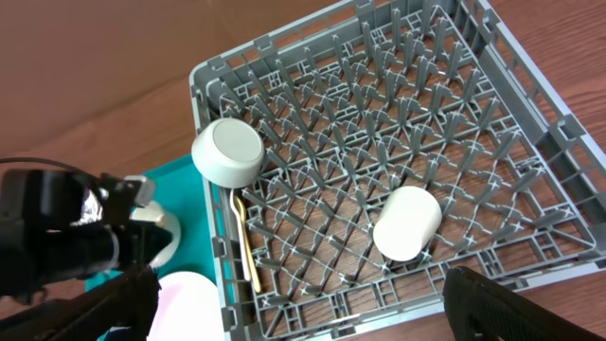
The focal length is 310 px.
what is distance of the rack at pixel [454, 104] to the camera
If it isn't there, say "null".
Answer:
~49.0 centimetres
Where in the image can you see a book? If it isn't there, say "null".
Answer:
null
